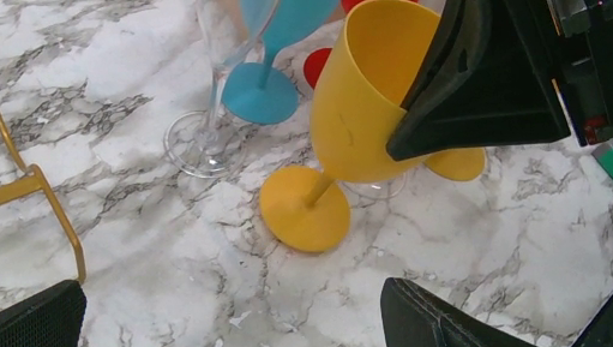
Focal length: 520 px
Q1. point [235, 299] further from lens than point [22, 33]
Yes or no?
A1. No

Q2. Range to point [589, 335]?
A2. Roughly 43.6 cm

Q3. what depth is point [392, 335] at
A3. Roughly 13.9 cm

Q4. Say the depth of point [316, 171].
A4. Roughly 43.7 cm

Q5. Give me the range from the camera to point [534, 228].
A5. Roughly 48.6 cm

